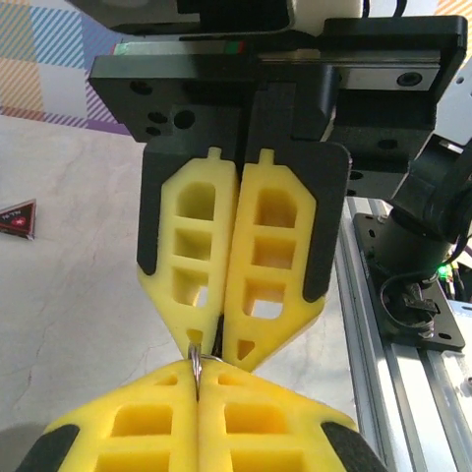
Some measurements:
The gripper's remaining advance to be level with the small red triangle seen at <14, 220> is 12.2 inches.
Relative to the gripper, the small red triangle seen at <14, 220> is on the left.
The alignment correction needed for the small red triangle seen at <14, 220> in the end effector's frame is 7.6 inches left and 3.6 inches down.
